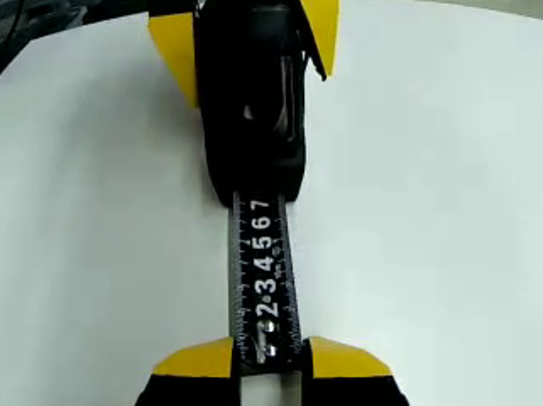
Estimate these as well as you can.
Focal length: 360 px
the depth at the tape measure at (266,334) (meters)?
About 0.118 m
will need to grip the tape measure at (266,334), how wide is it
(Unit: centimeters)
About 2.4 cm
